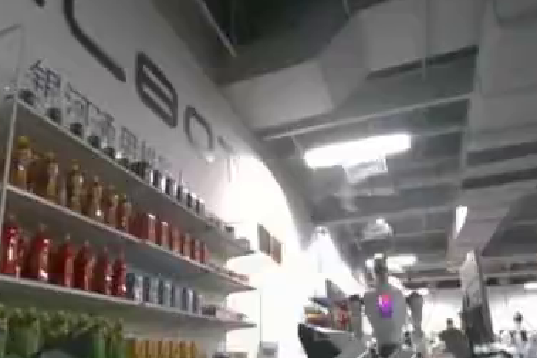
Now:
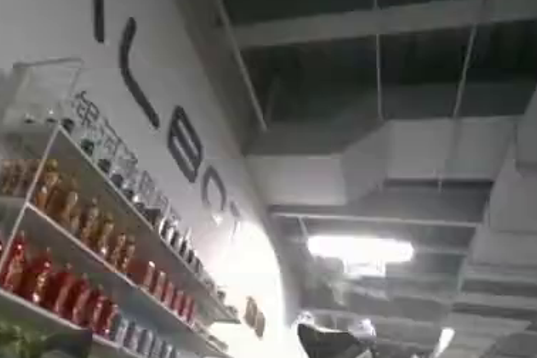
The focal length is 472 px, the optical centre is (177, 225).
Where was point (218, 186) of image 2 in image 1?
[201, 124]
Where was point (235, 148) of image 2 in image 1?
[209, 81]
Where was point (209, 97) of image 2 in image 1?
[169, 35]
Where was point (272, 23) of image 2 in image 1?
out of view
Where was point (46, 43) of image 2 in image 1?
out of view
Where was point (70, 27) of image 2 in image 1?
out of view
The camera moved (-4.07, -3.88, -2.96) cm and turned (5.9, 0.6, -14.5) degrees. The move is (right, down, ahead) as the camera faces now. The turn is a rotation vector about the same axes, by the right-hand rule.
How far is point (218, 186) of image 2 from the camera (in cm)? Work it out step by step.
Match in image 1: (201, 124)
Lens distortion: small
Corrected for the turn = (201, 124) rotated by (-5.9, -0.6, 14.5) degrees = (214, 182)
Parallax in x = 214 - 218 = -4 px, too small to triangulate
Depth ≈ 429.1 cm
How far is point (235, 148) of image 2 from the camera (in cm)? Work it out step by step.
Match in image 1: (209, 81)
Lens distortion: small
Corrected for the turn = (209, 81) rotated by (-5.9, -0.6, 14.5) degrees = (231, 144)
Parallax in x = 231 - 235 = -4 px, too small to triangulate
Depth ≈ 471.9 cm
